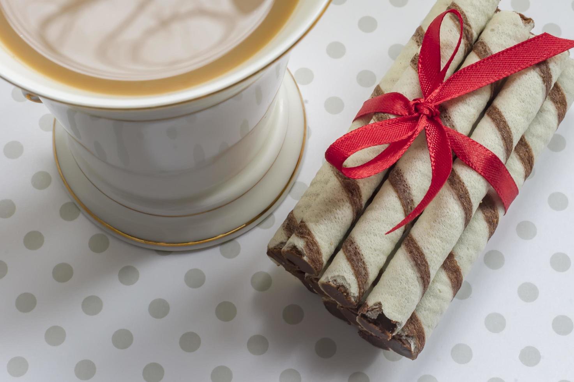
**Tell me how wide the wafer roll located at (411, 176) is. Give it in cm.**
It's about 1.3 cm across.

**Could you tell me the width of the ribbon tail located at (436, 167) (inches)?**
0.3 in, roughly.

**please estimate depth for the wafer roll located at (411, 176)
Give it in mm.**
I'd say 293 mm.

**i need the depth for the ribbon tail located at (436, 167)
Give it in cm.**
About 28.6 cm from the camera.

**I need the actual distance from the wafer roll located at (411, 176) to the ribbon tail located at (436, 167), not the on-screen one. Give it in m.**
About 0.010 m, straight-line.

